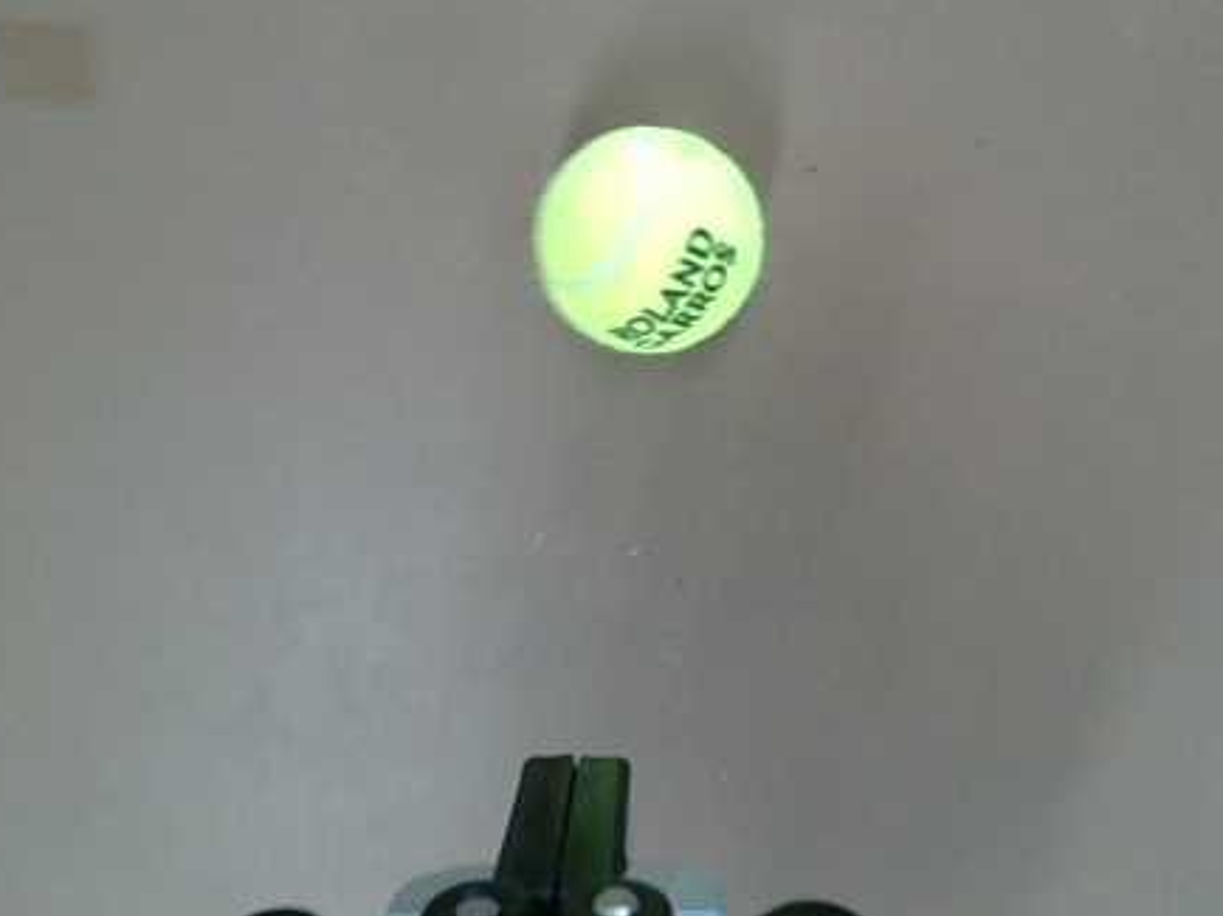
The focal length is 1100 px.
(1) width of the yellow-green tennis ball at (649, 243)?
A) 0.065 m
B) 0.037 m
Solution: A
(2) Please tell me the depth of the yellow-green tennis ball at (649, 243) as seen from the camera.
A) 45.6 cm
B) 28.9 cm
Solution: B
